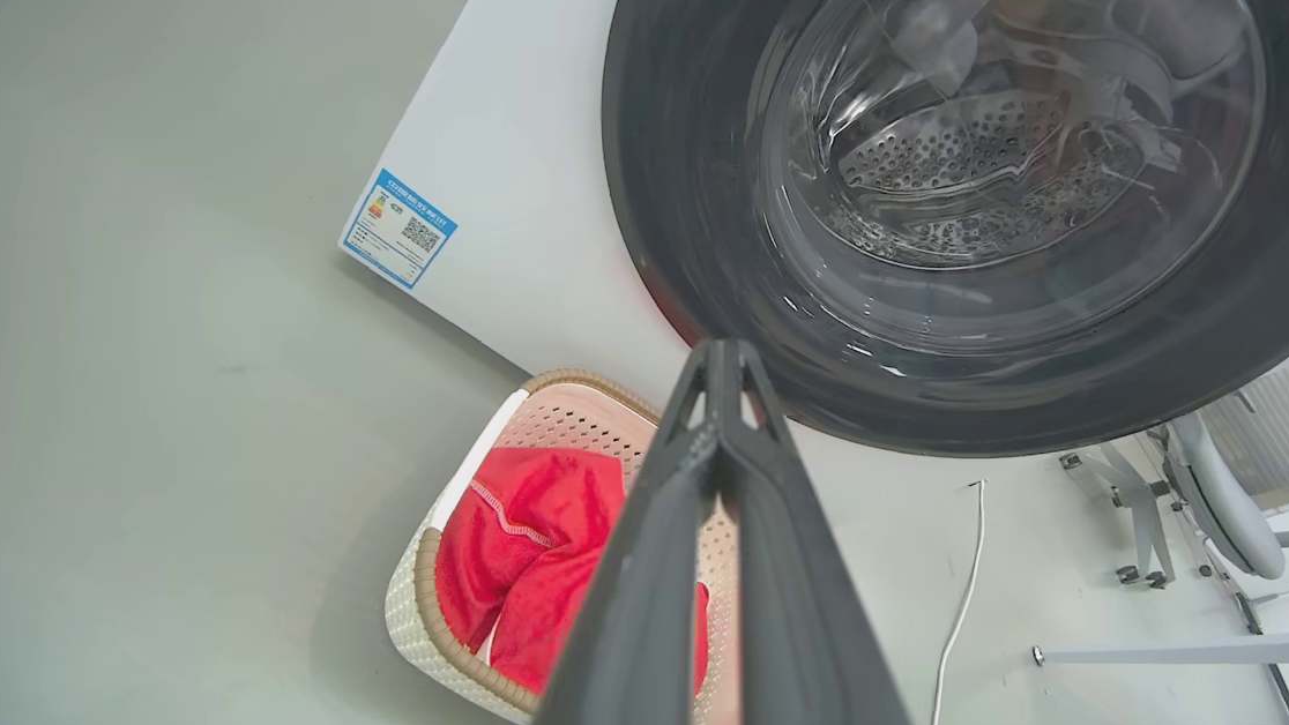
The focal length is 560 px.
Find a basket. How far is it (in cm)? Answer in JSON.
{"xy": [571, 410], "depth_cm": 49.3}
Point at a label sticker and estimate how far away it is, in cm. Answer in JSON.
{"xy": [402, 231], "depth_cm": 47.3}
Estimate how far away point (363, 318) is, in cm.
52.1
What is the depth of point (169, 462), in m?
0.372
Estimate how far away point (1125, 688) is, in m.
1.494
